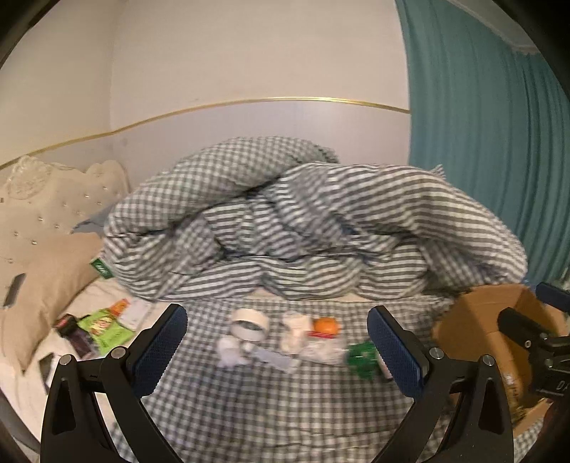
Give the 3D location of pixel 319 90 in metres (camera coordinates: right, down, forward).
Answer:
(0.243, -0.878, 1.017)

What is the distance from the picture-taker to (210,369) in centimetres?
36.3

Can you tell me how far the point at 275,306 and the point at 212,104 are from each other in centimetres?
121.0

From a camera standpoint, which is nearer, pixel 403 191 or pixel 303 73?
pixel 403 191

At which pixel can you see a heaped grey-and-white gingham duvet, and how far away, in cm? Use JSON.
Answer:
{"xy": [303, 228], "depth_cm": 46.7}

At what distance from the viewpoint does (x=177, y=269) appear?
0.505 meters

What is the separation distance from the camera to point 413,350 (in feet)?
0.219

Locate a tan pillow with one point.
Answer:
[46, 289]

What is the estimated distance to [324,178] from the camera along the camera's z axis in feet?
1.445

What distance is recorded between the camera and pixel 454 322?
0.939ft

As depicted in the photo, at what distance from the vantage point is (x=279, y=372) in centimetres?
36.2

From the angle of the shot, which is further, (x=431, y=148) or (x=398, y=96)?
(x=431, y=148)

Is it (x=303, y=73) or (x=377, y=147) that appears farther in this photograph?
(x=377, y=147)

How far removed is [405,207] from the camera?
398 millimetres

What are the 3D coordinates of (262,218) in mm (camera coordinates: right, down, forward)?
(-35, -61, 526)

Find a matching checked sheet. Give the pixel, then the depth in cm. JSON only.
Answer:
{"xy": [271, 402], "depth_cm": 30.2}

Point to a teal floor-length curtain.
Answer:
(492, 142)

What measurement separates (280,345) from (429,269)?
395mm

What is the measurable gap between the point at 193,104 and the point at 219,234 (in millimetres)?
1080

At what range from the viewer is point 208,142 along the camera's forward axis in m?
1.219

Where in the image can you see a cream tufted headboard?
(43, 199)

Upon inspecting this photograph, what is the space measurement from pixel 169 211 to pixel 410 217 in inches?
20.06
